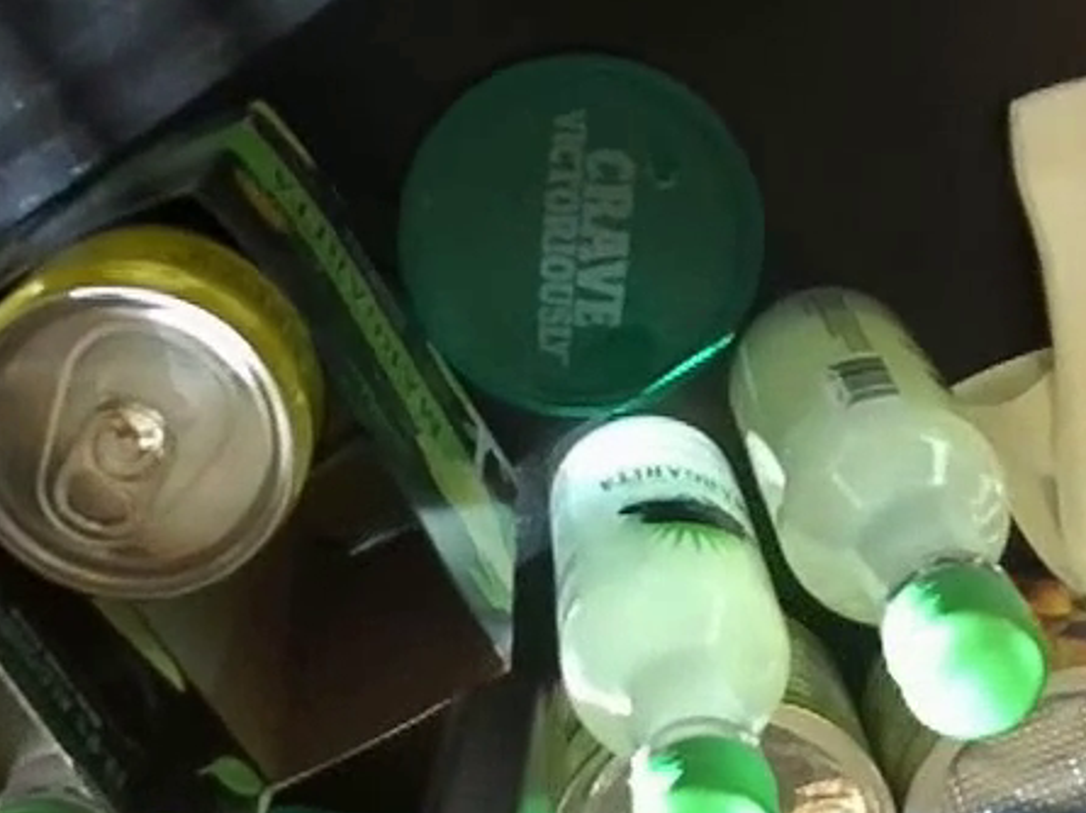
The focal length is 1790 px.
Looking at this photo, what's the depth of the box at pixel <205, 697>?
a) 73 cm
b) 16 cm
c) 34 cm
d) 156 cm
c) 34 cm

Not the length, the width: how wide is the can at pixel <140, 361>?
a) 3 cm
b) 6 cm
b) 6 cm

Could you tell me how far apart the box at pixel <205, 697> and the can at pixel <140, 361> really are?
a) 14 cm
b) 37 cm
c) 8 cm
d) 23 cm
c) 8 cm

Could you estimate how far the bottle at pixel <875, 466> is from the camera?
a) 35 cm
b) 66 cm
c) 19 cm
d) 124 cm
a) 35 cm

